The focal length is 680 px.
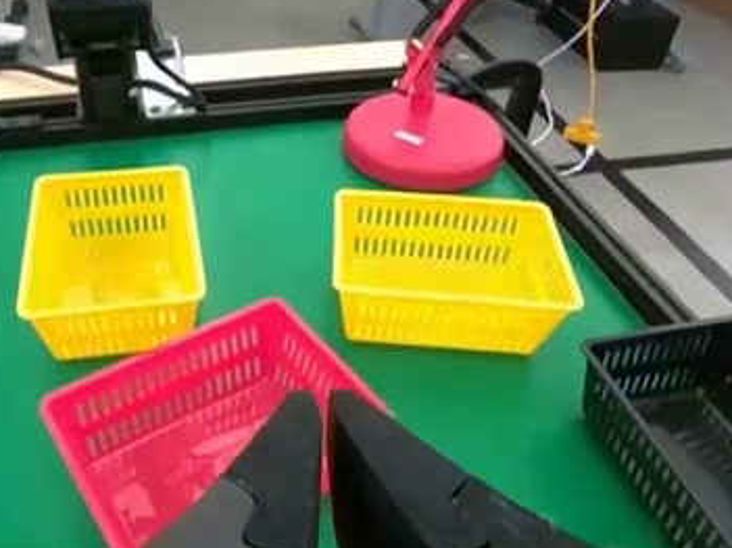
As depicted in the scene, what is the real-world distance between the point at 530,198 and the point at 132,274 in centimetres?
34.5

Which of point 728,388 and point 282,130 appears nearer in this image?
point 728,388

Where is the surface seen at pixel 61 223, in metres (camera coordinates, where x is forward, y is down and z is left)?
(0.474, -0.038, 0.226)

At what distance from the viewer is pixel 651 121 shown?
8.360 ft

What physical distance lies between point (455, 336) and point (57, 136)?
0.407 metres

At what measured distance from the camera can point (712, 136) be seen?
8.235ft

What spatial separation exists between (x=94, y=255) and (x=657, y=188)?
2045mm

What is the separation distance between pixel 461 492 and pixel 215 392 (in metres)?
0.341

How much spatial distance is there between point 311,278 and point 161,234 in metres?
0.122

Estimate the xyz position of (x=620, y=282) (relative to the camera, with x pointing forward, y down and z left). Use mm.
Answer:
(532, 7, -182)

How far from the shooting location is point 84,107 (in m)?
0.598

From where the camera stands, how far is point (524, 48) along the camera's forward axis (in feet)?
9.428

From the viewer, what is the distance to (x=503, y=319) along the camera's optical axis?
437mm

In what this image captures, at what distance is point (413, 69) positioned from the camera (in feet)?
1.994

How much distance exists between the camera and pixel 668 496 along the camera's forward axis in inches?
14.19

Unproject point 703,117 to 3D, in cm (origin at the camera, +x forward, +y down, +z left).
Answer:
(261.3, -54.6, -116.4)

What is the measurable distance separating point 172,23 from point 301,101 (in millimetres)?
2425

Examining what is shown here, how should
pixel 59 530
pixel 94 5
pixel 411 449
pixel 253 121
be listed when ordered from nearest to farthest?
pixel 411 449 < pixel 59 530 < pixel 94 5 < pixel 253 121

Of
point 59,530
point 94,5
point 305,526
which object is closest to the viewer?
point 305,526

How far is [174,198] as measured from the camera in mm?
493

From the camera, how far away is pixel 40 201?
1.470 feet

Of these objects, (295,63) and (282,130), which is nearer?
(282,130)

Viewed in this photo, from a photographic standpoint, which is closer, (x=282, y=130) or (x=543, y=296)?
(x=543, y=296)
